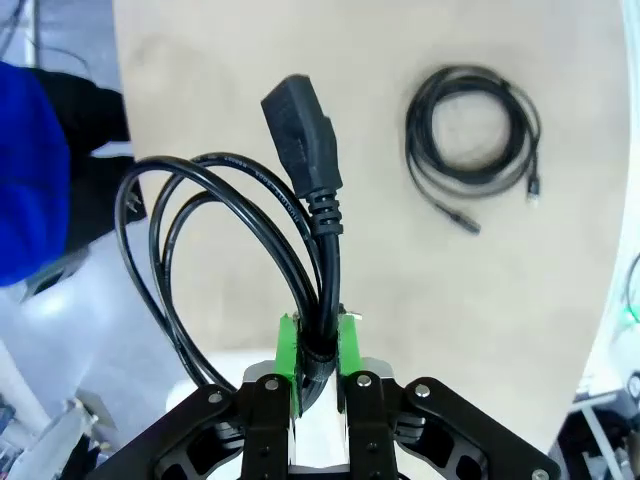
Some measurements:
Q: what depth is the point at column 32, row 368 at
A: 85.4 inches
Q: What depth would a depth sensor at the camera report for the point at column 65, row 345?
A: 76.2 inches
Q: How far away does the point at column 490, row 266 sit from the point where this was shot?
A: 15.3 inches
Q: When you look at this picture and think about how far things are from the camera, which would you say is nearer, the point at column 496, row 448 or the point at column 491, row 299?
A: The point at column 496, row 448
